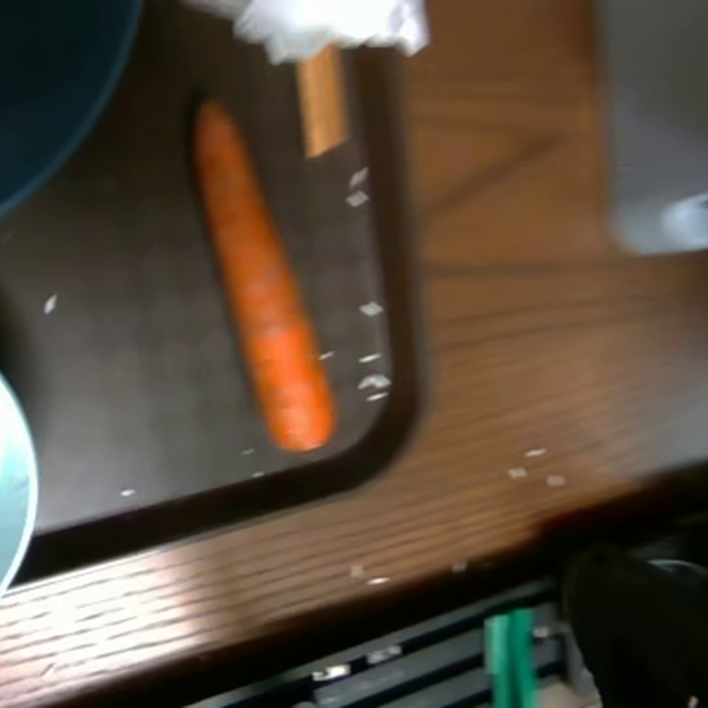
Q: To come in line with the stationary gripper, must the white tissue seen at column 392, row 28 move to the left? Return a boolean.
A: true
Q: Ignoring left and right, is the brown serving tray seen at column 77, row 288 up or down from the white tissue seen at column 392, row 28 in the picture?
A: down
Q: Does a 100 millimeters forward stroke of the gripper leave the fingertips short of the brown serving tray seen at column 77, row 288? Return a boolean.
A: true
Q: The white tissue seen at column 392, row 28 is the target. Which way does the brown serving tray seen at column 77, row 288 have to move in the image to reach it, right or left?
A: right
